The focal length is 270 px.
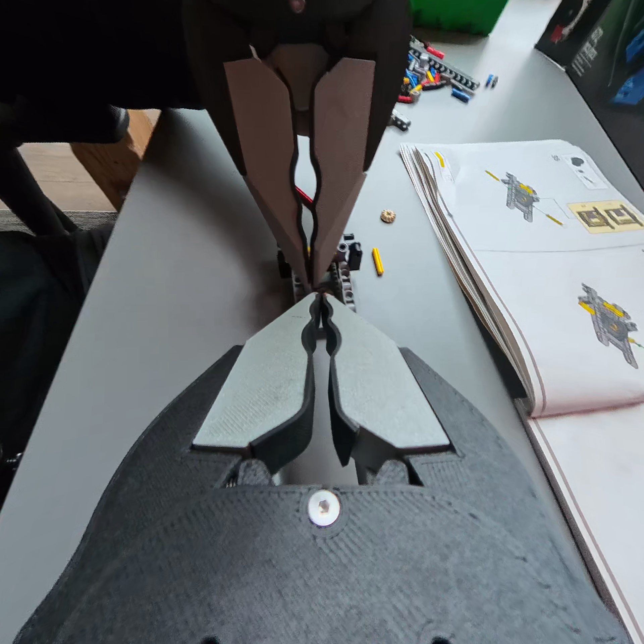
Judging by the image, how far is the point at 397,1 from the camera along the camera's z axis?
10.5cm

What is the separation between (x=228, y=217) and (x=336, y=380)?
18.9 cm

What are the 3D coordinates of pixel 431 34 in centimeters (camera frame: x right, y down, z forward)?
(16.1, -42.3, 39.7)

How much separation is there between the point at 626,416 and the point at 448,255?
0.488 feet

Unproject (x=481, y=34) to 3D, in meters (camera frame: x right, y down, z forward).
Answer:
(0.242, -0.435, 0.409)

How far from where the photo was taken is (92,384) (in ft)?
0.513

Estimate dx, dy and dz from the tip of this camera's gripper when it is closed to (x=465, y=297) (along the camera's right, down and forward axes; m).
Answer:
(0.108, -0.004, 0.049)

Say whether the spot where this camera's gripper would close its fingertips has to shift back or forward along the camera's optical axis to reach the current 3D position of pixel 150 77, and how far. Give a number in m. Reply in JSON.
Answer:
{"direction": "forward", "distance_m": 0.068}

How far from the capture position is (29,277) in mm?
237

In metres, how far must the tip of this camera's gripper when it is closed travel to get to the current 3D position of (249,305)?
0.060

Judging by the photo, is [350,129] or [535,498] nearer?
[535,498]

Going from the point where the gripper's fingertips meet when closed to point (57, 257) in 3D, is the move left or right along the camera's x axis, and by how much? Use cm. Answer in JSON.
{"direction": "left", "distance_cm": 29.6}

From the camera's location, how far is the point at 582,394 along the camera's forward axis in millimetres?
159

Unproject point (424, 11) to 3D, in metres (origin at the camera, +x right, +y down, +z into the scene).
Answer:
(0.148, -0.446, 0.388)

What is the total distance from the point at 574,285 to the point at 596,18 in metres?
0.399

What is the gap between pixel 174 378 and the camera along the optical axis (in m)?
0.161

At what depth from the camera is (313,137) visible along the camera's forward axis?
0.122 metres

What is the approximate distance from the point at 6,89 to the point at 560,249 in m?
0.497

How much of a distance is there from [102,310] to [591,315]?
33.3cm

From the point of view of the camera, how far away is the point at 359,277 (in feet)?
0.664

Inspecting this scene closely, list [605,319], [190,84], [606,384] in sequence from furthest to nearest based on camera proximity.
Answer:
[190,84]
[605,319]
[606,384]

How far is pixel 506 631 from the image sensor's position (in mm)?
37

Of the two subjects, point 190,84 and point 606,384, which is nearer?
point 606,384

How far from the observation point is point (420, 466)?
60 millimetres

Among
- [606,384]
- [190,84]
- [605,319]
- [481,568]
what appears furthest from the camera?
[190,84]

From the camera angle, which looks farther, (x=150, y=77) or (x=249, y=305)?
(x=150, y=77)

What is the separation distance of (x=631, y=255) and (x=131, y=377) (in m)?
0.382
